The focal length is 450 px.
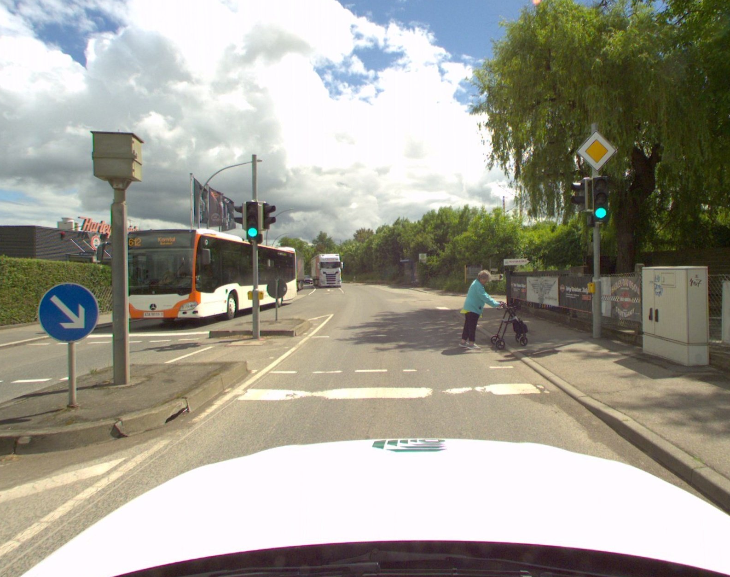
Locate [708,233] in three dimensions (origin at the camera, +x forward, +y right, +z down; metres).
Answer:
(17.27, 14.30, -2.25)

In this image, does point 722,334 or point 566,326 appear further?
point 566,326

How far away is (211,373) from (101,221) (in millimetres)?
30194

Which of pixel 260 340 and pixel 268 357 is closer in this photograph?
pixel 268 357

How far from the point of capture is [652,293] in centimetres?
658

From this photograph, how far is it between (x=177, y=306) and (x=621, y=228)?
17.8 metres

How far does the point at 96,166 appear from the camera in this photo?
18.1 ft

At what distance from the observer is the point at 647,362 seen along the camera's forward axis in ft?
20.4

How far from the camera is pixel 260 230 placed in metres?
10.7

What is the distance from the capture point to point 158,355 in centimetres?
894

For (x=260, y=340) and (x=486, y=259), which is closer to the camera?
(x=260, y=340)

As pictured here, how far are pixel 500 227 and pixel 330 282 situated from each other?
23233 mm

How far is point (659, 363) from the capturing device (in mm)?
6047

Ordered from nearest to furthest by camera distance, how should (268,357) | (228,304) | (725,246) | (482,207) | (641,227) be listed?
(268,357)
(228,304)
(725,246)
(641,227)
(482,207)

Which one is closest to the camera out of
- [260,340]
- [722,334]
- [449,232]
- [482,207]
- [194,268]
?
[722,334]

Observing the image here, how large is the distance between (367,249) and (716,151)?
65.6m

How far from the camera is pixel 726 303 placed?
5.49 metres

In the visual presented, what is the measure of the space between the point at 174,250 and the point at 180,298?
146cm

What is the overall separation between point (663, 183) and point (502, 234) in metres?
16.2

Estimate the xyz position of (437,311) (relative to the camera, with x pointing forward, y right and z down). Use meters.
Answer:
(16.82, 2.81, 0.84)

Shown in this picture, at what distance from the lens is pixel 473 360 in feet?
24.4

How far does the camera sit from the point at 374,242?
7551cm

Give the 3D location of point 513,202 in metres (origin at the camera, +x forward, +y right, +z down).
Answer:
(20.79, 7.22, -4.11)
